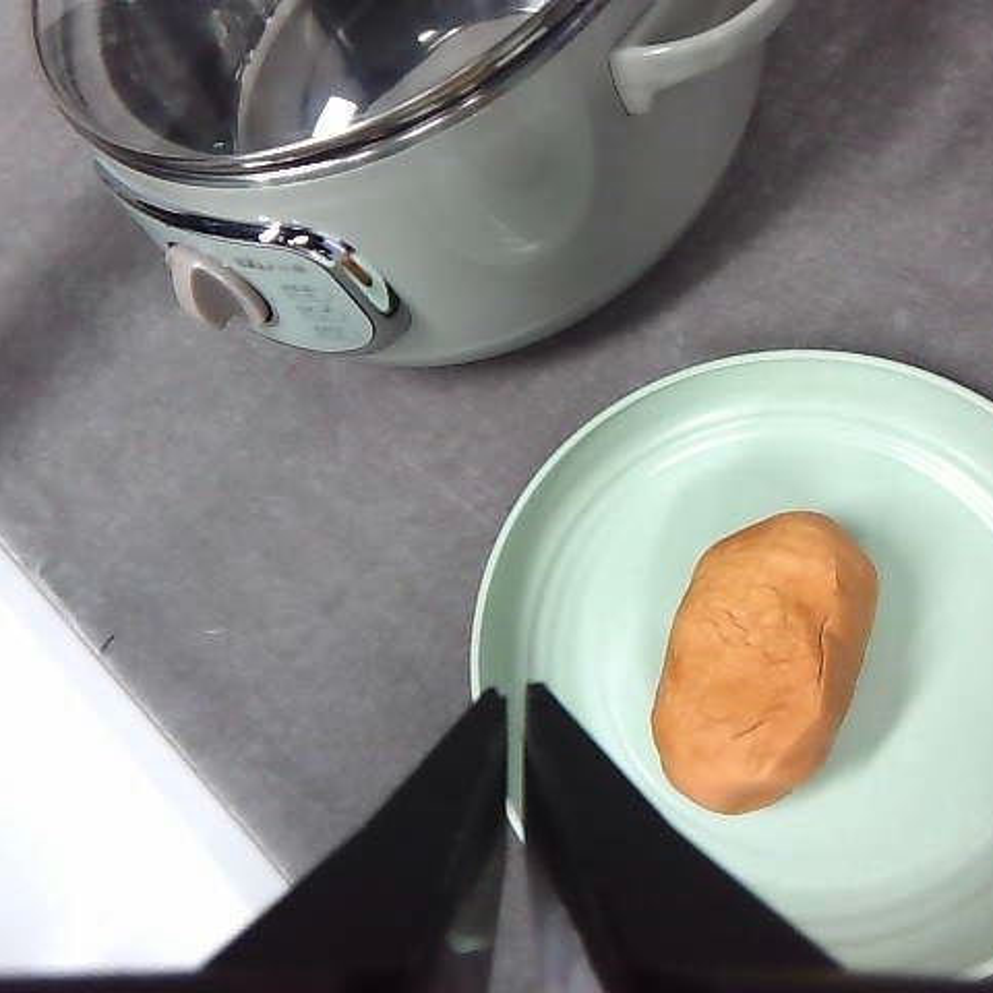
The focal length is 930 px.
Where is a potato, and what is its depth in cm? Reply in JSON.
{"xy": [776, 611], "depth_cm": 26.4}
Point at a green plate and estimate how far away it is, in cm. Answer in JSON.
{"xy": [971, 807], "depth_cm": 27.5}
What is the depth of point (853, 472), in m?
0.318
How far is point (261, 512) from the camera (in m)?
0.395
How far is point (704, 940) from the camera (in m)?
0.070
